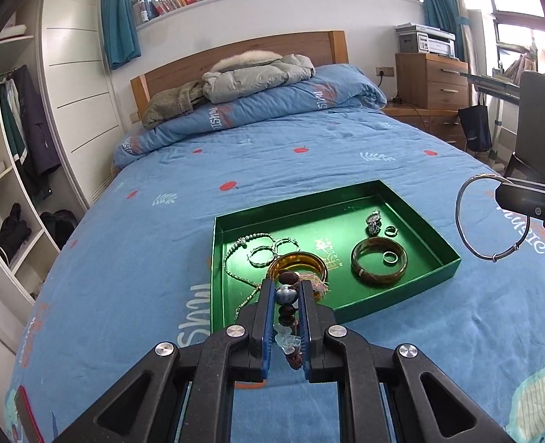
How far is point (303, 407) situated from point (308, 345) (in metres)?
0.159

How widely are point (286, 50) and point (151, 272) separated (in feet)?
5.125

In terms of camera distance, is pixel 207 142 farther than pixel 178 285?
Yes

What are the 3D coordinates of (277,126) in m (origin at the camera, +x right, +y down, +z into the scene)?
(0.016, -0.416, 0.953)

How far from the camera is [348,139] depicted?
68.9cm

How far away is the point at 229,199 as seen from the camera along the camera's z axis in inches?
19.13

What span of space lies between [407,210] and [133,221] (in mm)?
595

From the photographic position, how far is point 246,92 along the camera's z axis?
101.6 centimetres

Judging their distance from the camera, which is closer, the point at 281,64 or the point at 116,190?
the point at 116,190

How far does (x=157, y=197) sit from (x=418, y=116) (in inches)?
62.87

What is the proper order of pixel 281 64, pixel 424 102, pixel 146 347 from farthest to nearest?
pixel 424 102, pixel 281 64, pixel 146 347

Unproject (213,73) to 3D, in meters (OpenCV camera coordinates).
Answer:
(-0.334, -0.805, 1.047)

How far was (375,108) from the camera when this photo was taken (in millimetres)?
1111

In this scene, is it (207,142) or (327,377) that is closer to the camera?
(327,377)

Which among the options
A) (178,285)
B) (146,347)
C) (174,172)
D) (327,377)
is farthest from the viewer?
(174,172)

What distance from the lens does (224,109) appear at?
1043 millimetres

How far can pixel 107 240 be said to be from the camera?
0.474m

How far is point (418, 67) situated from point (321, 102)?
2.967 ft

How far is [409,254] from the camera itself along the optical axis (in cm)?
27.5

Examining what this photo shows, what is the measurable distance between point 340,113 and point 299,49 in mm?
708

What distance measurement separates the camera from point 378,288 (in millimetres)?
246

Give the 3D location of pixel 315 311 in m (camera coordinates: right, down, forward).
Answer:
(0.016, 0.035, 0.085)

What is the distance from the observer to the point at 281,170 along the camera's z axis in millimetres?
557
